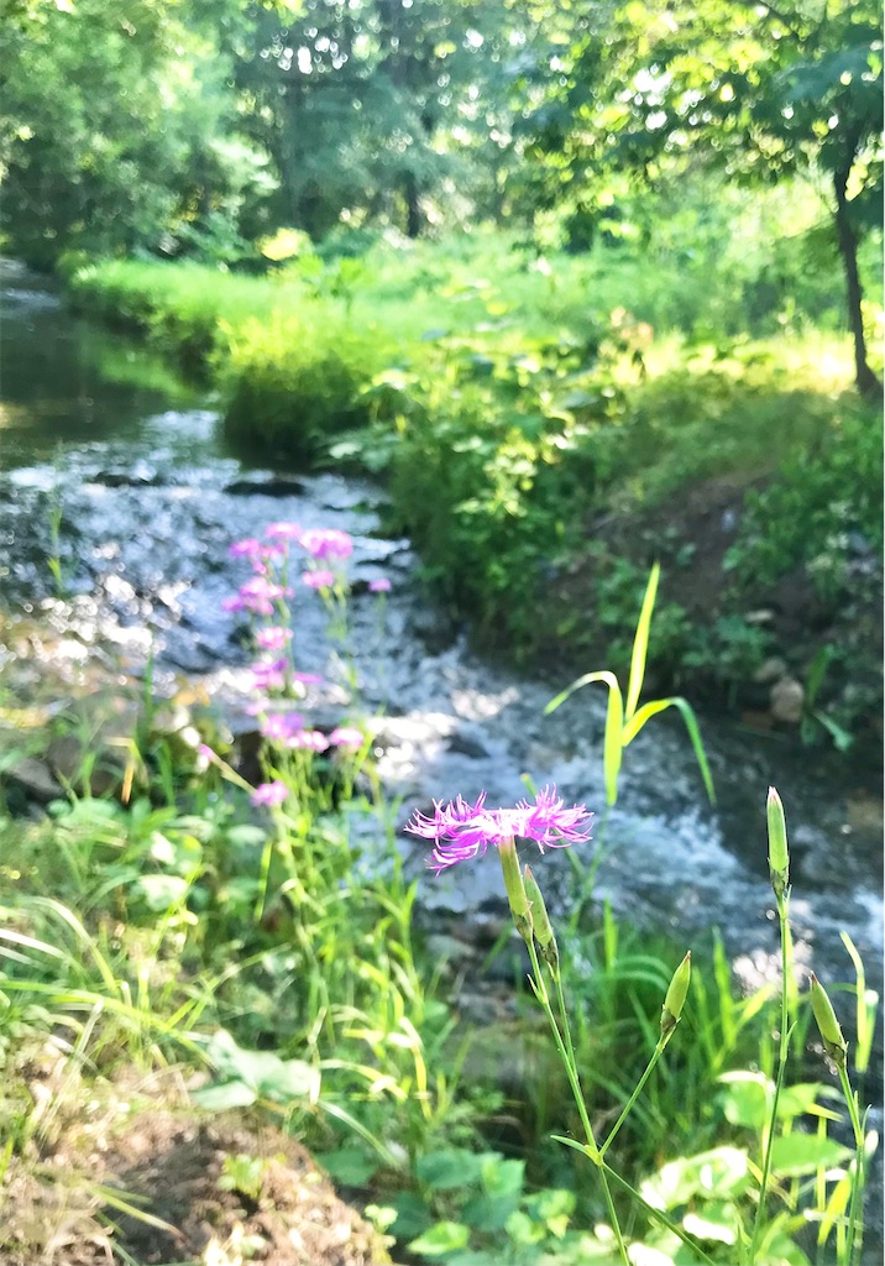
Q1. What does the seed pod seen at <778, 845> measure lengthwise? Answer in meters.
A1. 0.025

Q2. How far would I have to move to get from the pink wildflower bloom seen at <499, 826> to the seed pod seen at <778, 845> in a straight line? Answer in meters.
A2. 0.062

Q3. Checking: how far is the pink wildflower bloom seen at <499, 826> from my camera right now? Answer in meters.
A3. 0.254

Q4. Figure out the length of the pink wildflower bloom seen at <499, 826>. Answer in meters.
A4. 0.045

